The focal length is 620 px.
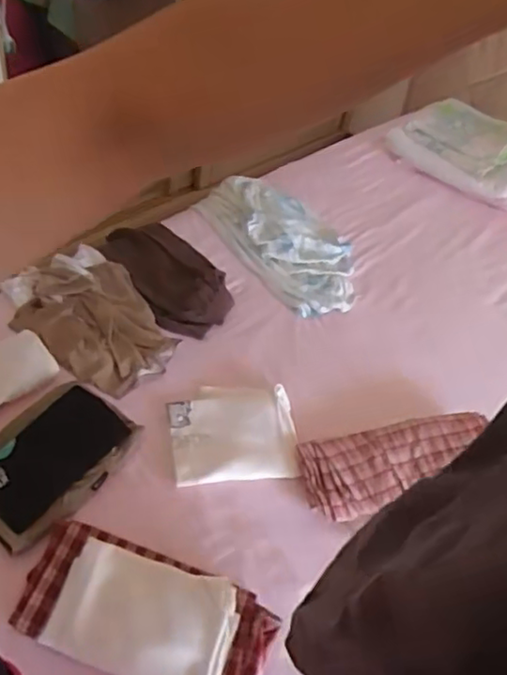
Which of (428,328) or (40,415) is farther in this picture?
(428,328)

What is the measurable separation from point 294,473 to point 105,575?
1.175 ft

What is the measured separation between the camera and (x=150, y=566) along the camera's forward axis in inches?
38.05

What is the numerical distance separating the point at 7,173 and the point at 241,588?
2.838 ft

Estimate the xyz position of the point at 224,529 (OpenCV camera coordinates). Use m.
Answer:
(-0.049, 0.315, 1.048)

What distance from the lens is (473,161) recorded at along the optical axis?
1.692 meters

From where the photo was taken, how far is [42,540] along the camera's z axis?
3.168ft

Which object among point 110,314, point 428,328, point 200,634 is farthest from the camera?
point 428,328

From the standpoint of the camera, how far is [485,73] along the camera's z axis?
6.199 ft

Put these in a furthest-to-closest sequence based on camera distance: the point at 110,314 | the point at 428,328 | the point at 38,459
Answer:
the point at 428,328
the point at 110,314
the point at 38,459

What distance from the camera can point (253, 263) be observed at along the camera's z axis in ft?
4.740

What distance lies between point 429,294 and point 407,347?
0.190 metres

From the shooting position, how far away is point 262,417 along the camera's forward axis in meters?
1.164

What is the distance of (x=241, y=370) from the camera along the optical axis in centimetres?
124.8

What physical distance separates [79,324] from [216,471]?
1.358ft

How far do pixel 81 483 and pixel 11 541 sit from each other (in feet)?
0.441

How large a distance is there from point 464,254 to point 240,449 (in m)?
0.823

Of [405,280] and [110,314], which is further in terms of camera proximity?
[405,280]

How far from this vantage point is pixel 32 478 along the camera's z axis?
1.016 metres

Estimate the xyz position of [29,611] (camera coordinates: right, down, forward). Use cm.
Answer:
(-32.2, 39.1, 90.1)

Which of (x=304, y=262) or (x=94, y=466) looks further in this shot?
(x=304, y=262)

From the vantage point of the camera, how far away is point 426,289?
147.3 cm

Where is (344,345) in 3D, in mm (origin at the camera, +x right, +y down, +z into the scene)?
(194, 14, 1351)
